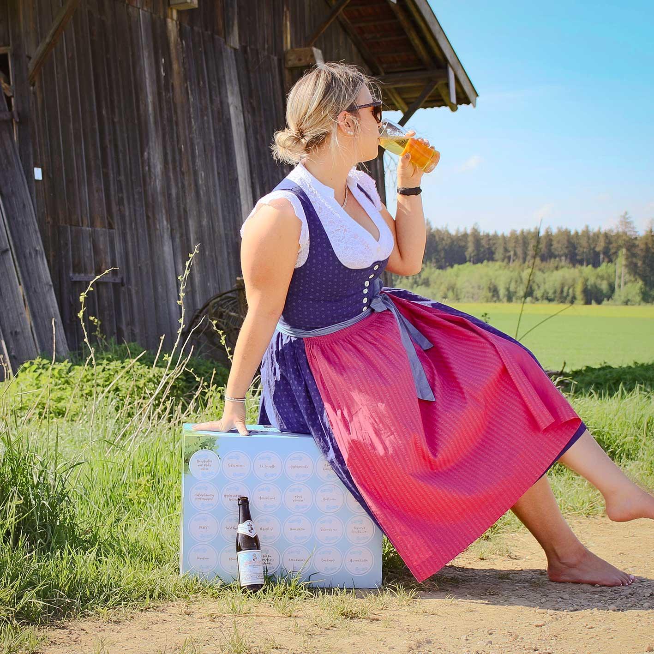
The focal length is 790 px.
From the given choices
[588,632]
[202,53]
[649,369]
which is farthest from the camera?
[202,53]

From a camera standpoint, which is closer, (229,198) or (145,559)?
(145,559)

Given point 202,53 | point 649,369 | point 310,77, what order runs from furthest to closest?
point 202,53, point 649,369, point 310,77

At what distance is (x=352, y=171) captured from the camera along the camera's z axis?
2842mm

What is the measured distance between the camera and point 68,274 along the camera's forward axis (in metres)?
6.19

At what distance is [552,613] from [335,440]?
795 mm

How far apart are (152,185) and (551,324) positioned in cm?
676

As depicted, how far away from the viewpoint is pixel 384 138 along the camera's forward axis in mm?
2795

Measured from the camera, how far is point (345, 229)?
2508 mm

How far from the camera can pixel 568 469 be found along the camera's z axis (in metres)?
4.19

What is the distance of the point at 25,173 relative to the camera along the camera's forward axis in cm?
586

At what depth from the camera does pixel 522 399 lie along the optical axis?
2.41 m

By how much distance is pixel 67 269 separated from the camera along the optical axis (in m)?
6.19

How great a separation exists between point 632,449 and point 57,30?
15.7 ft

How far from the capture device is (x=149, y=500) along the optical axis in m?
3.05

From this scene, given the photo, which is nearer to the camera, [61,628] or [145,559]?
[61,628]

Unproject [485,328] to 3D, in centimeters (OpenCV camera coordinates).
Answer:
(52, 1, 260)

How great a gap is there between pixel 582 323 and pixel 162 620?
989 cm

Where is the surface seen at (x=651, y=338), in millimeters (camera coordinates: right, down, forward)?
(4124, 147, 10078)

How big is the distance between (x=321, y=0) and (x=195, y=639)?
924 centimetres

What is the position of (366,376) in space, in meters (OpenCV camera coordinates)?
(0.12, 0.15, 2.43)

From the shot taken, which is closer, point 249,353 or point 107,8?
point 249,353

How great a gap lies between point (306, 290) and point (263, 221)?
264mm
